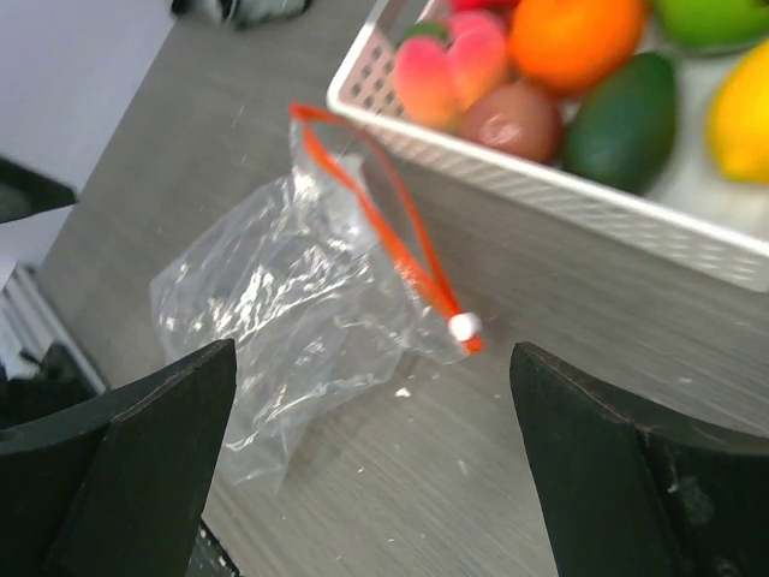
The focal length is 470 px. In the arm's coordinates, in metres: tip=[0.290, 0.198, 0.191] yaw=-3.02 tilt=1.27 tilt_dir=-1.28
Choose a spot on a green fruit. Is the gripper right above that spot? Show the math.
Green fruit: at (620, 137)
Going straight down, the gripper lands at: (510, 409)
Offset right in the image ≈ 0.087 m
Offset up in the image ≈ 0.126 m
Image right, in the arm's axes = (cos(yaw), sin(yaw)) = (cos(-3.02), sin(-3.02)) = (-0.993, -0.121)
Image up, in the arm's axes = (-sin(yaw), cos(yaw)) = (0.121, -0.993)
Move = offset right × image right + offset up × image up = 0.087 × (-0.993, -0.121) + 0.126 × (0.121, -0.993) = (-0.071, -0.136) m
New position = tip + move = (0.290, 0.198) + (-0.071, -0.136) = (0.219, 0.062) m
Distance to move = √((-0.071)² + (-0.136)²) = 0.153 m
Lined up (within 0.02 m)? 0.153 ≥ 0.02, so no
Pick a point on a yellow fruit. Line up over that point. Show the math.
Yellow fruit: at (738, 123)
Going straight down, the gripper lands at: (510, 409)
Offset right in the image ≈ 0.137 m
Offset up in the image ≈ 0.119 m
Image right, in the arm's axes = (cos(yaw), sin(yaw)) = (cos(-3.02), sin(-3.02)) = (-0.993, -0.121)
Image up, in the arm's axes = (-sin(yaw), cos(yaw)) = (0.121, -0.993)
Move = offset right × image right + offset up × image up = 0.137 × (-0.993, -0.121) + 0.119 × (0.121, -0.993) = (-0.122, -0.135) m
New position = tip + move = (0.290, 0.198) + (-0.122, -0.135) = (0.168, 0.063) m
Distance to move = √((-0.122)² + (-0.135)²) = 0.182 m
Lined up already (within 0.02 m)? 0.182 ≥ 0.02, so no
